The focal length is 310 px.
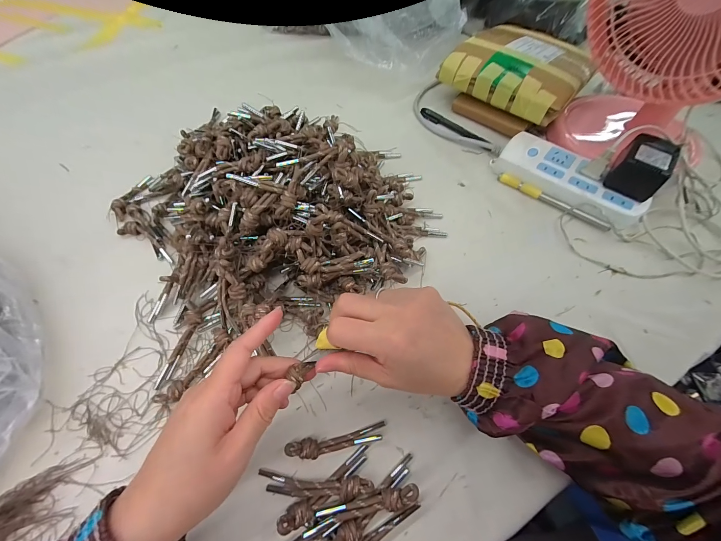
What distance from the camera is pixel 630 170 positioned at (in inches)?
14.27

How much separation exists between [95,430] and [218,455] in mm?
181

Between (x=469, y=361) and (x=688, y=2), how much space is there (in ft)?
1.399

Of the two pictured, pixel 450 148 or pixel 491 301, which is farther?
pixel 450 148

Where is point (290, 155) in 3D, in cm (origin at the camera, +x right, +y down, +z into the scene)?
(-7.9, -12.9, 34.4)

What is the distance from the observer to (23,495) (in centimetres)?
24.5

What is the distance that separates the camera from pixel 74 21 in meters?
0.643

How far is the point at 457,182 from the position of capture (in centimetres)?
43.1

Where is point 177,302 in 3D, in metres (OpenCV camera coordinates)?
(-0.195, 0.034, 0.327)

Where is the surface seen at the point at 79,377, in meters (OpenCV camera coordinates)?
(-0.278, 0.106, 0.304)

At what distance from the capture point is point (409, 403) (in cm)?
28.8

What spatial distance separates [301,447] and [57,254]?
37.8 centimetres

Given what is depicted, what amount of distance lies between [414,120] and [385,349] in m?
0.434

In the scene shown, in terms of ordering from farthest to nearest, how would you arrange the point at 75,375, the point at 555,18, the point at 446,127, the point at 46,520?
the point at 555,18 → the point at 446,127 → the point at 75,375 → the point at 46,520

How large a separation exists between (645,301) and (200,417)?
0.430 meters

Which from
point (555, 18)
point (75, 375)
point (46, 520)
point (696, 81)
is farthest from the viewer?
point (555, 18)

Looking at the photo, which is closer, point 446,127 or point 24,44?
point 446,127

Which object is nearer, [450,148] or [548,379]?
[548,379]

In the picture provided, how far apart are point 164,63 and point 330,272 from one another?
0.576 m

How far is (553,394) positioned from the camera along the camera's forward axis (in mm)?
205

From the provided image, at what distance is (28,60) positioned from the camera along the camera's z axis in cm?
57.1

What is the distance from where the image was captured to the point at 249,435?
0.194 m

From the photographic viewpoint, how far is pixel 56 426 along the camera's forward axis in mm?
277
